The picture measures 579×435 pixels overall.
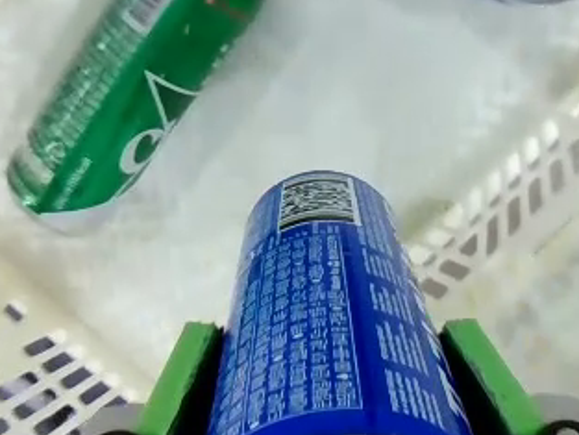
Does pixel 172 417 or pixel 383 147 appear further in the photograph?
pixel 383 147

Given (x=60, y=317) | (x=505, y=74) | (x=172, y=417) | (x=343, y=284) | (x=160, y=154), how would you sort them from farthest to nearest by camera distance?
(x=60, y=317) > (x=160, y=154) > (x=505, y=74) > (x=343, y=284) > (x=172, y=417)

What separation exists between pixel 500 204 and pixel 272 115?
10.8 cm

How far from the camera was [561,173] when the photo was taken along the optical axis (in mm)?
243

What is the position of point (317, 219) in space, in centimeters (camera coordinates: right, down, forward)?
(0.7, 0.1, 16.9)

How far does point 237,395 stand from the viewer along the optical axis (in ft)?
0.37

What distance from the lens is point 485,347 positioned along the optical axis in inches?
5.17

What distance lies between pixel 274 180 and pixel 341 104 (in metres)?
0.05

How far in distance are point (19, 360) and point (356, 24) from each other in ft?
0.71

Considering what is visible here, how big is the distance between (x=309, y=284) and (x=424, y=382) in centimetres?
3.7

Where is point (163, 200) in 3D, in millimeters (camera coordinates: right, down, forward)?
(-60, -7, 316)

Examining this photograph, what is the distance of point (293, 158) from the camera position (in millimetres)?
306

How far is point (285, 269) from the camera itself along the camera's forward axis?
0.15 m

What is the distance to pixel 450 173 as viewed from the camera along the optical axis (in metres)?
0.30

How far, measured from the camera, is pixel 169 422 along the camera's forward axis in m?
0.11

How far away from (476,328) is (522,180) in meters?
0.15

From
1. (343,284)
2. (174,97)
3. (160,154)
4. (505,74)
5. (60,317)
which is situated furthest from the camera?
(60,317)

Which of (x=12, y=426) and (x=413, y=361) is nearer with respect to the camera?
(x=413, y=361)

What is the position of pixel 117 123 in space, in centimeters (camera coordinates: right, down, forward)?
(-6.7, -3.6, 25.3)

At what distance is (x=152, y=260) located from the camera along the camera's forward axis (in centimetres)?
32.7

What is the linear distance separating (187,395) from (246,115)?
195 millimetres

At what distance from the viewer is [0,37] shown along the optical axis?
11.42 inches

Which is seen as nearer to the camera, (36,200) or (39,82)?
(36,200)
